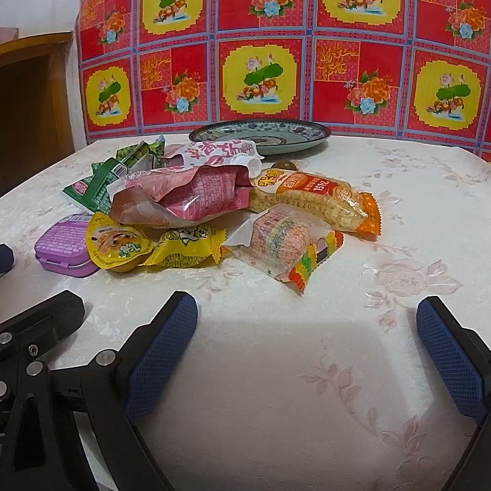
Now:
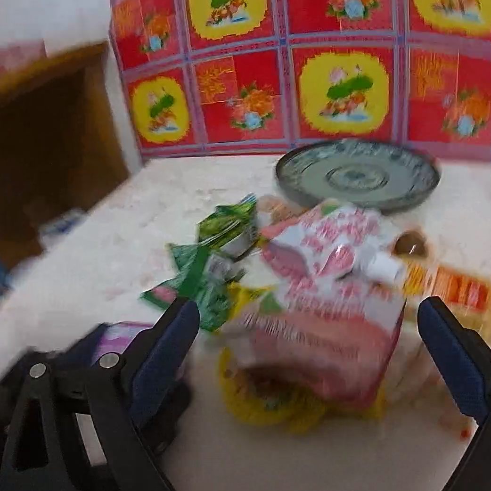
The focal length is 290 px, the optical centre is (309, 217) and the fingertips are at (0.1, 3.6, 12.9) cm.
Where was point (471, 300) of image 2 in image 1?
[317, 189]
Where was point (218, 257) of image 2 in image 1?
[124, 166]
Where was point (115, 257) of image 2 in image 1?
[51, 193]
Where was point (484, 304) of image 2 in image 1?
[330, 193]
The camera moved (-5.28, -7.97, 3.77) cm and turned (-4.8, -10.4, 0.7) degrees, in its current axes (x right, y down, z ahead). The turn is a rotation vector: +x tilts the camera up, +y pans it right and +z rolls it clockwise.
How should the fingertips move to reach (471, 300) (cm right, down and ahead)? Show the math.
Same point in image 1: (317, 189)
Lens distortion: too large to triangulate
Estimated depth ≈ 13.9 cm
Right of the camera ≈ 9.1 cm
Down from the camera ≈ 4.6 cm
From the fingertips = (right, down, depth) − fingertips = (9.1, 4.6, 13.9) − (0.1, 3.6, 12.9) = (9.0, 1.0, 1.0) cm
Between the fingers? no
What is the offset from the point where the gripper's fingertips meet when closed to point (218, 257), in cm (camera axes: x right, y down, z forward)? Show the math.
Same point in image 1: (124, 166)
Lens distortion: too large to triangulate
Estimated depth ≈ 17.0 cm
Right of the camera ≈ -5.6 cm
Down from the camera ≈ 2.4 cm
From the fingertips = (right, down, depth) − fingertips = (-5.6, 2.4, 17.0) − (0.1, 3.6, 12.9) = (-5.7, -1.2, 4.1) cm
Between the fingers? no
